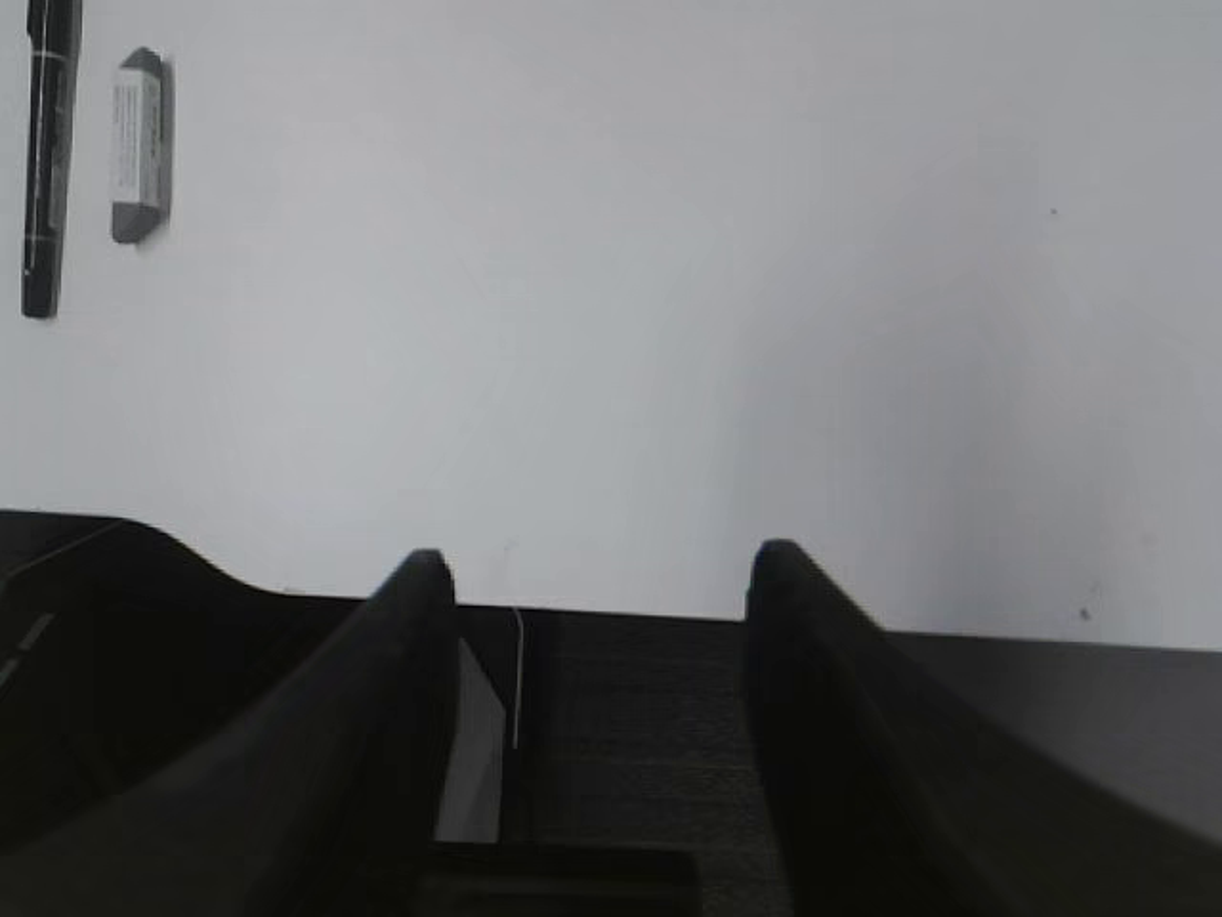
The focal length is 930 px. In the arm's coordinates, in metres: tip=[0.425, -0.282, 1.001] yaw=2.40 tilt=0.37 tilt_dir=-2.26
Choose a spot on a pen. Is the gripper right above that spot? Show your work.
Pen: at (42, 155)
Going straight down, the gripper lands at: (606, 458)
Gap right in the picture: about -0.189 m
Gap up in the picture: about 0.105 m
Picture right, in the arm's axes = (cos(yaw), sin(yaw)) = (cos(2.40), sin(2.40)) = (-0.737, 0.675)
Picture up, in the arm's axes = (-sin(yaw), cos(yaw)) = (-0.675, -0.737)
Move = gap right * picture right + gap up * picture up = -0.189 * (-0.737, 0.675) + 0.105 * (-0.675, -0.737) = (0.068, -0.205) m
Goal = tip + move = (0.425, -0.282) + (0.068, -0.205) = (0.493, -0.487) m
Distance to move = sqrt(0.068^2 + (-0.205)^2) = 0.216 m
Lined up (within 0.02 m)? 0.216 >= 0.02, so no
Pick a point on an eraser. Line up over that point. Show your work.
Eraser: at (134, 144)
Going straight down, the gripper lands at: (606, 458)
Gap right in the picture: about -0.155 m
Gap up in the picture: about 0.107 m
Picture right, in the arm's axes = (cos(yaw), sin(yaw)) = (cos(2.40), sin(2.40)) = (-0.737, 0.675)
Picture up, in the arm's axes = (-sin(yaw), cos(yaw)) = (-0.675, -0.737)
Move = gap right * picture right + gap up * picture up = -0.155 * (-0.737, 0.675) + 0.107 * (-0.675, -0.737) = (0.042, -0.183) m
Goal = tip + move = (0.425, -0.282) + (0.042, -0.183) = (0.467, -0.465) m
Distance to move = sqrt(0.042^2 + (-0.183)^2) = 0.188 m
Lined up already (within 0.02 m)? 0.188 >= 0.02, so no
